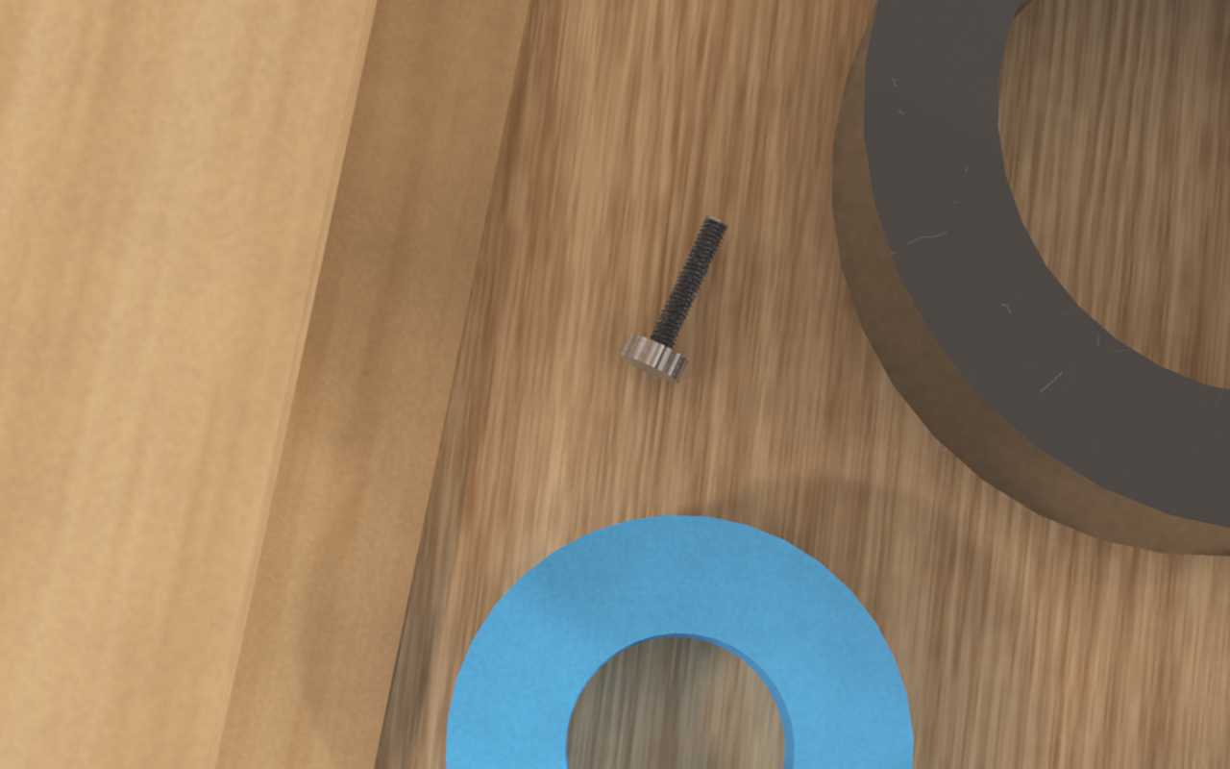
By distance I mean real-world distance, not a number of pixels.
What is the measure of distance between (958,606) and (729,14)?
9.5cm

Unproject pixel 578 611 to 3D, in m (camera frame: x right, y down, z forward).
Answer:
(-0.005, 0.032, 0.362)

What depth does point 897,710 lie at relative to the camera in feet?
1.182

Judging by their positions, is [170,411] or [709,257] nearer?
[170,411]

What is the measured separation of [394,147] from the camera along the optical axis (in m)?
0.384

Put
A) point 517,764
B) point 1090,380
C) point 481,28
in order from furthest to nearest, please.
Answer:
point 481,28
point 517,764
point 1090,380

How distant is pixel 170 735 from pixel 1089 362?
16.3 centimetres

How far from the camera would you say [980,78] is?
13.46 inches

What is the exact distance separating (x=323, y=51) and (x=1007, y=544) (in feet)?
0.626

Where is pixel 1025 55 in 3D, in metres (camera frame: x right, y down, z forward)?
(0.062, -0.050, 0.392)

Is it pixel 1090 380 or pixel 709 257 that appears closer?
pixel 1090 380

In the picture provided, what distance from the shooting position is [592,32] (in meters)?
0.392

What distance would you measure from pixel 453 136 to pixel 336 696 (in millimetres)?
84

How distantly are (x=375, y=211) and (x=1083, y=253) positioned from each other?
106mm

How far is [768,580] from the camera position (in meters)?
0.362

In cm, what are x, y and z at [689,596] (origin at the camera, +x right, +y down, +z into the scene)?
(1.0, 3.0, 36.2)

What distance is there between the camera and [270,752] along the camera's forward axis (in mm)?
373

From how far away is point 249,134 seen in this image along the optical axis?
0.713 ft

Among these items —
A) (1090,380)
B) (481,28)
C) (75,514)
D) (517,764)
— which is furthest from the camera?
(481,28)

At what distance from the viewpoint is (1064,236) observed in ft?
1.273

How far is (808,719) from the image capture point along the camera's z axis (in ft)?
1.181

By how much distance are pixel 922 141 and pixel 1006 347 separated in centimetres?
2.9

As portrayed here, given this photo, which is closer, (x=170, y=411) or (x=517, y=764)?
(x=170, y=411)
